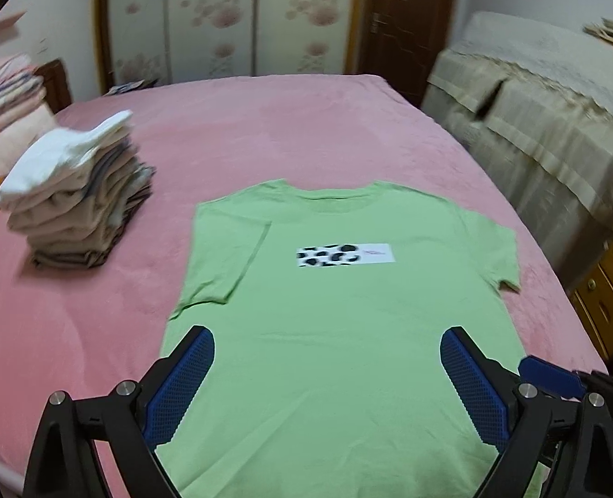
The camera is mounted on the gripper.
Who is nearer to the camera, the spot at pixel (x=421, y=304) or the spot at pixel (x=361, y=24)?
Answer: the spot at pixel (x=421, y=304)
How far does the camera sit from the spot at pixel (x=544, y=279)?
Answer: 0.368 m
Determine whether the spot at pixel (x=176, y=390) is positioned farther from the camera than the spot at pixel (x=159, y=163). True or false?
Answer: false
